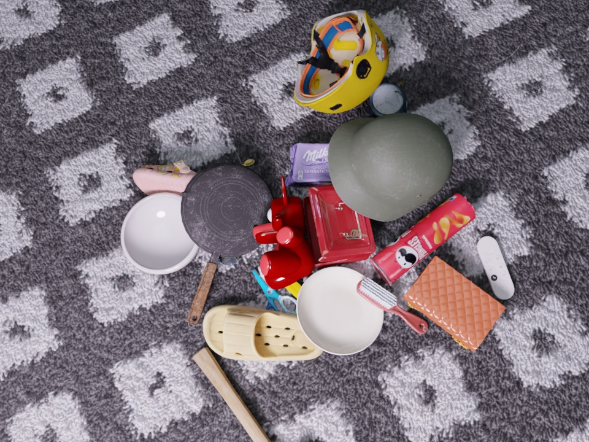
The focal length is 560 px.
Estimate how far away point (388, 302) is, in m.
1.13
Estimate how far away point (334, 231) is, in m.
1.12
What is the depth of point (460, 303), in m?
1.11
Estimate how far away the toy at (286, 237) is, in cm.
113.9
